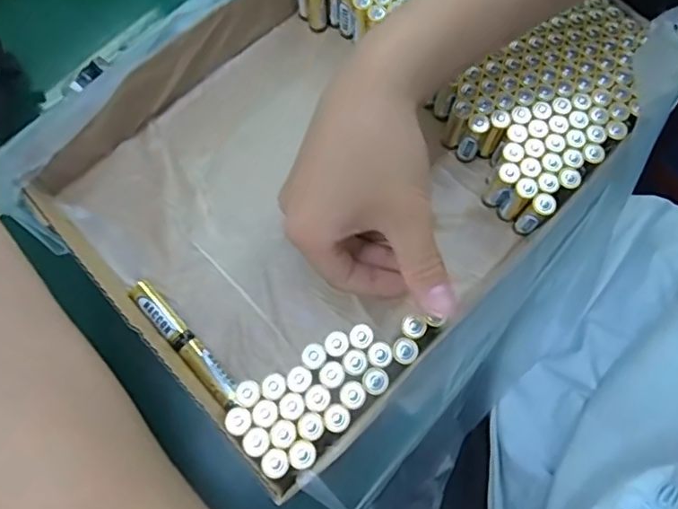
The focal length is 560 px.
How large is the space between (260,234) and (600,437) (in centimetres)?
25.4

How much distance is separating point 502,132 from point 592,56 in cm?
8.9

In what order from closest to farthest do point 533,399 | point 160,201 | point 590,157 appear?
point 590,157, point 160,201, point 533,399

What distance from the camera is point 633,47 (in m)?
0.36

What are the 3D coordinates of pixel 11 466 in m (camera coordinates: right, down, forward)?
(-0.142, 0.091, 0.259)

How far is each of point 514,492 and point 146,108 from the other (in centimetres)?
37.9

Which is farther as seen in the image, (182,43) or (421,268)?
(182,43)

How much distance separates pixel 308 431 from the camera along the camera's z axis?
0.986ft

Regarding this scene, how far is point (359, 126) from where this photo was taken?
0.27m

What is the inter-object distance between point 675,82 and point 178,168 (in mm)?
341

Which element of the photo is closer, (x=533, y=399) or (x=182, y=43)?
(x=182, y=43)

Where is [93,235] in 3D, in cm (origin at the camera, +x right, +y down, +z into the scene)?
(-16.3, -1.4, 38.1)

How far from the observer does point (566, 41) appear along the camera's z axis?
1.187 ft

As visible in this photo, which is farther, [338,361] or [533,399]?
[533,399]

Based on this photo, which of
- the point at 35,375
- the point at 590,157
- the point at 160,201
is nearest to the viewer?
the point at 35,375

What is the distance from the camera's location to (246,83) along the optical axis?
1.326 ft

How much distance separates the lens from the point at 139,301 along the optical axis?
13.96 inches

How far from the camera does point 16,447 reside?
0.26 m

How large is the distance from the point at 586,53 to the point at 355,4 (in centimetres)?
16.1

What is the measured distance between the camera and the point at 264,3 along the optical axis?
41.4 centimetres

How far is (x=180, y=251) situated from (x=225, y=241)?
1.16 inches

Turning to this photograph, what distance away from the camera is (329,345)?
0.31 m

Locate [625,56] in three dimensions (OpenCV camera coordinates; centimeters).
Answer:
(19.4, -13.4, 35.8)
